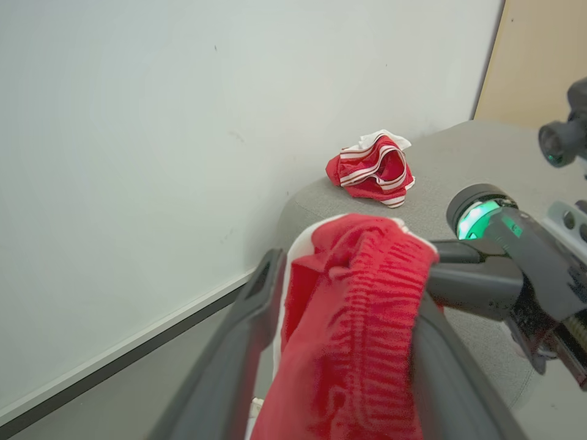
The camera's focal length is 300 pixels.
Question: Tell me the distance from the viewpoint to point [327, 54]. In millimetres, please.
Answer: 730 mm or so.

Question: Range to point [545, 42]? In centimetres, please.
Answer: It's 107.3 cm away.

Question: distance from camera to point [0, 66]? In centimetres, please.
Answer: Roughly 39.6 cm from the viewpoint.

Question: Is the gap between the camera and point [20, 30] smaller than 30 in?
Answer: Yes

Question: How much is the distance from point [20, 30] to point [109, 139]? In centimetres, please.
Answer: Approximately 16.4 cm.

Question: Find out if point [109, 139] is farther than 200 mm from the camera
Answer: Yes

